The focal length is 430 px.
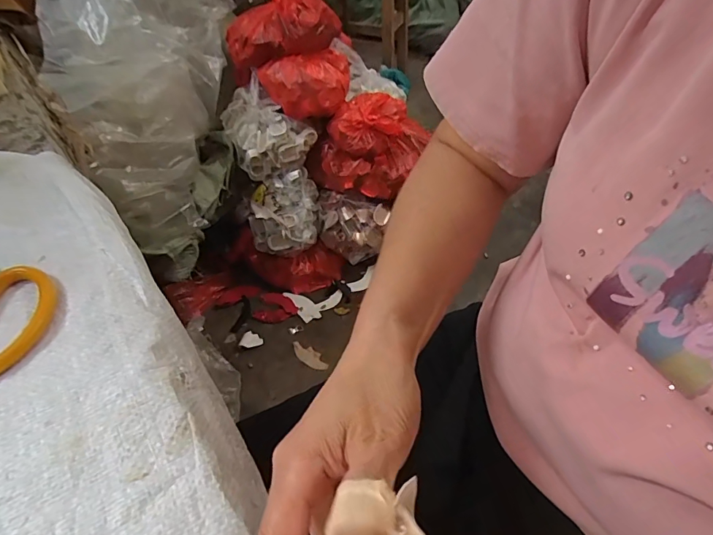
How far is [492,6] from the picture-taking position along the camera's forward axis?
24.8 centimetres

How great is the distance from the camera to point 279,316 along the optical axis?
44.49 inches

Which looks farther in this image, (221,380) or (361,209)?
(361,209)

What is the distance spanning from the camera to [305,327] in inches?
44.03

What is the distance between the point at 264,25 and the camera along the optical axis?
39.53 inches

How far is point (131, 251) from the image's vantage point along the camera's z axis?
33.4 centimetres

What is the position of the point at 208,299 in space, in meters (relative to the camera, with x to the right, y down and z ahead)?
(-0.384, 0.083, 1.148)

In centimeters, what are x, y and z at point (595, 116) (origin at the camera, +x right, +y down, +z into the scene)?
(11.7, -7.3, 20.3)

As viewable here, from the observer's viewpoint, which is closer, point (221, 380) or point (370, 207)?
point (221, 380)

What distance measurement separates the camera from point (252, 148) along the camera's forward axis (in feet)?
3.39

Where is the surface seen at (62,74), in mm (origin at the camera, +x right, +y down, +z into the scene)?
(-567, -374, 867)

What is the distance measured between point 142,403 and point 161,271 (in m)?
0.76

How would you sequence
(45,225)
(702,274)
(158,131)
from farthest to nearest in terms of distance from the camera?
(158,131), (45,225), (702,274)

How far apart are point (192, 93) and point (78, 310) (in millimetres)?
807

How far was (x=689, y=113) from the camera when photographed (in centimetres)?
16.0

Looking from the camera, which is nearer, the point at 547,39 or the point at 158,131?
the point at 547,39

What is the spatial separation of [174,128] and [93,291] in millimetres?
706

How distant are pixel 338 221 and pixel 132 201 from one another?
462mm

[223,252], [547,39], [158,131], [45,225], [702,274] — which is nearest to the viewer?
[702,274]

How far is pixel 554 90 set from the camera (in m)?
0.23

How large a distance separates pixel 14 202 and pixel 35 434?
0.21 metres

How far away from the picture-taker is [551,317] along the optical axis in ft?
0.79

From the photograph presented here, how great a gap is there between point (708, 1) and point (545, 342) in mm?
167
